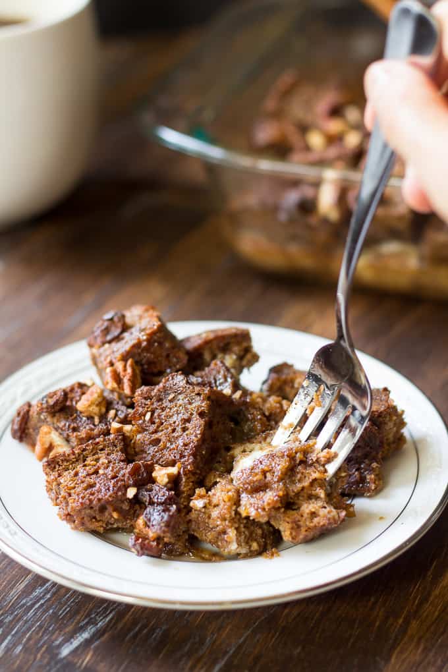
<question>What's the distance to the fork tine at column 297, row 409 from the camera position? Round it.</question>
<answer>48 centimeters.</answer>
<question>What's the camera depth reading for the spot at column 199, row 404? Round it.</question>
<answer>48 centimeters.</answer>
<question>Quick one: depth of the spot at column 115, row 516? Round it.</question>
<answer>45 centimeters.</answer>
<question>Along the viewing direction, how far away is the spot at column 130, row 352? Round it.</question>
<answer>50 centimeters.</answer>
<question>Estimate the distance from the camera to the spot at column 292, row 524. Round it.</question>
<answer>44 centimeters.</answer>
